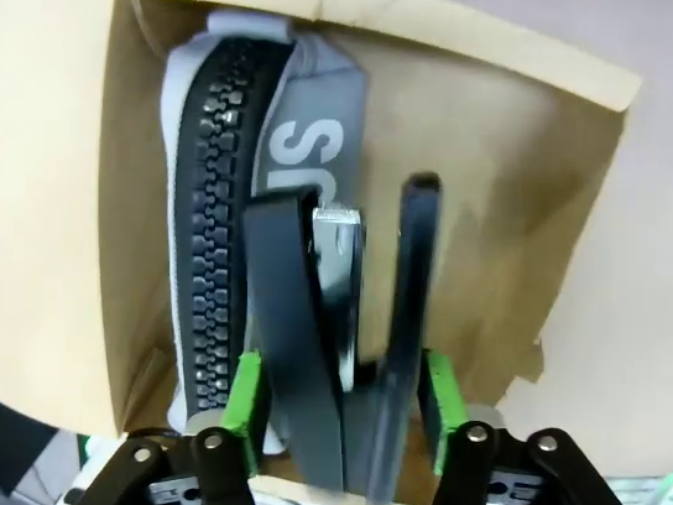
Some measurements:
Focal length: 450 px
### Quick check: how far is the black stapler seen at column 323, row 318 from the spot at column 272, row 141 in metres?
0.073 metres.

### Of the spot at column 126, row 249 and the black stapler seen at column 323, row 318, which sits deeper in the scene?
The spot at column 126, row 249.

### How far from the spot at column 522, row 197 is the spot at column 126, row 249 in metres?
0.197 metres.

